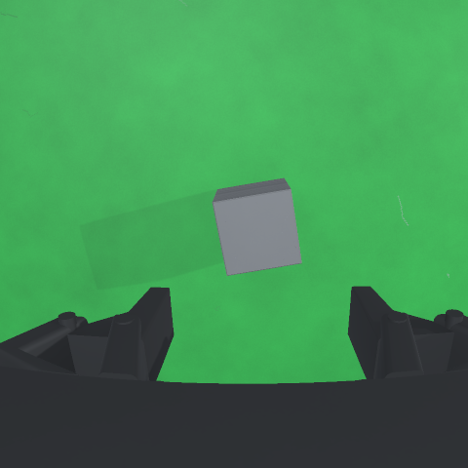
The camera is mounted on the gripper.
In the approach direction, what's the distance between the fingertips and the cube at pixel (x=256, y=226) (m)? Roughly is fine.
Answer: 0.09 meters.
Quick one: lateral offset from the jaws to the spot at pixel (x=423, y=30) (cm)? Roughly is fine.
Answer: 10 centimeters right.
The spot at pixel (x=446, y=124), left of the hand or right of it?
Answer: Right.
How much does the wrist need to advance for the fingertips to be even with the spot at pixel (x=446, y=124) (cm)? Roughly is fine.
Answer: 13 centimeters.
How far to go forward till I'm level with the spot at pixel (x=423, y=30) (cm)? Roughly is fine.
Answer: 13 centimeters.
